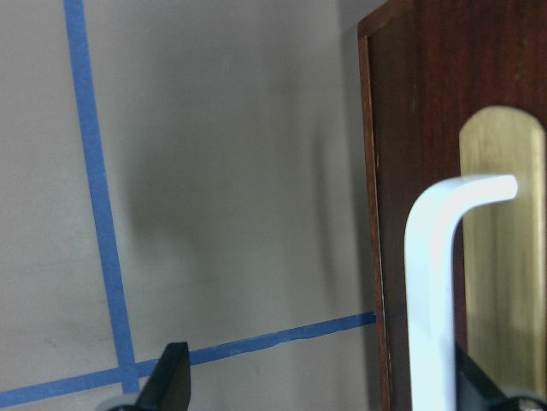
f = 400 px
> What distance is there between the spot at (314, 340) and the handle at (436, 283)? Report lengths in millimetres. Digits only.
171
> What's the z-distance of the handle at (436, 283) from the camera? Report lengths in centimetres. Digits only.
13.3
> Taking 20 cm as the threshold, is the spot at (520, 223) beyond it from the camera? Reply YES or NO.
NO
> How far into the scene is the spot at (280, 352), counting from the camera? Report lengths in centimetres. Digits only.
28.0
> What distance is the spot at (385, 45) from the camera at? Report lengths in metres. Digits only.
0.243
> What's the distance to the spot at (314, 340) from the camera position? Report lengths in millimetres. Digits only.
287
